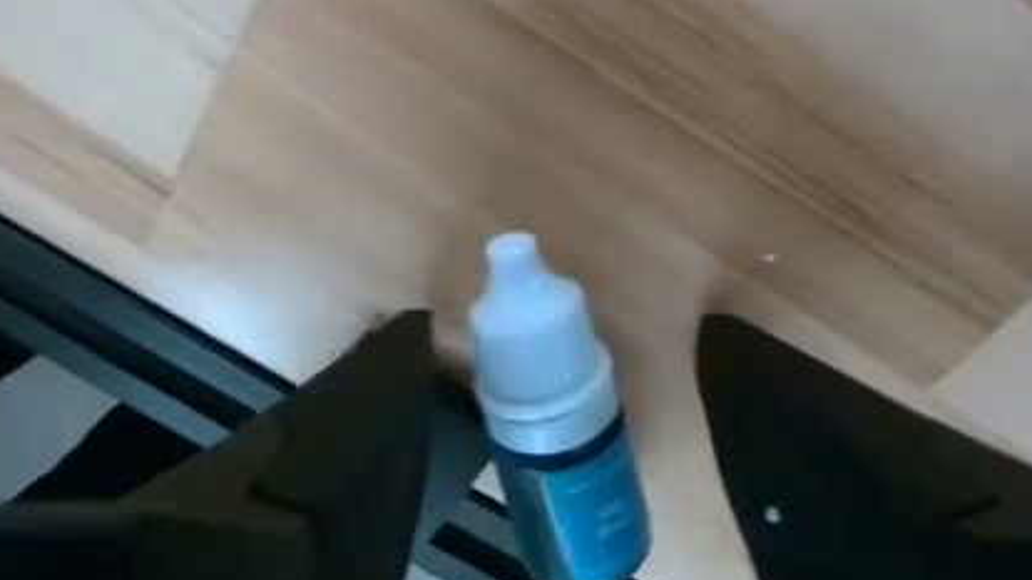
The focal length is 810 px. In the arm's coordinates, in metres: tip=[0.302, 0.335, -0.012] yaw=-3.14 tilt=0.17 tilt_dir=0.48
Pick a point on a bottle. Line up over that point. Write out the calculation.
Bottle: pixel (555, 441)
Where the gripper would land: (573, 347)
Offset right in the picture ≈ 0.000 m
Offset up in the picture ≈ 0.000 m
Picture right, in the arm's axes = (cos(yaw), sin(yaw)) = (cos(-3.14), sin(-3.14)) = (-1.000, -0.002)
Picture up, in the arm's axes = (-sin(yaw), cos(yaw)) = (0.002, -1.000)
Move = offset right × picture right + offset up × picture up = 0.000 × (-1.000, -0.002) + 0.000 × (0.002, -1.000) = (0.000, 0.000) m
Goal = tip + move = (0.302, 0.335) + (0.000, 0.000) = (0.302, 0.335) m
Length of the move = √(0.000² + 0.000²) = 0.000 m
Lined up before moving (within 0.02 m)? 0.000 < 0.02, so yes
